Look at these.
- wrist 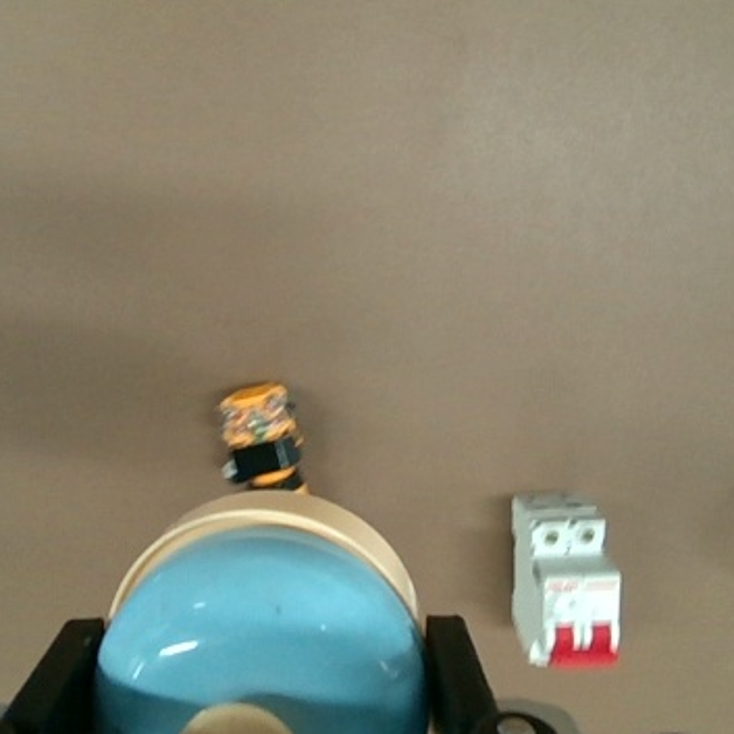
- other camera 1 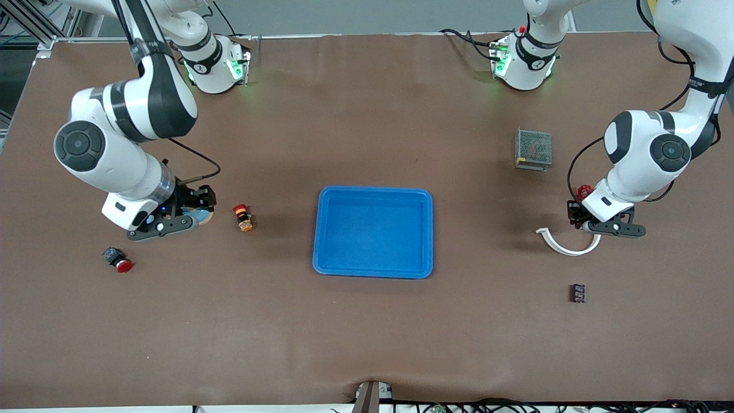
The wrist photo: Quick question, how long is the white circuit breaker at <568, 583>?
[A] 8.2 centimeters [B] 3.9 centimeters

[A]

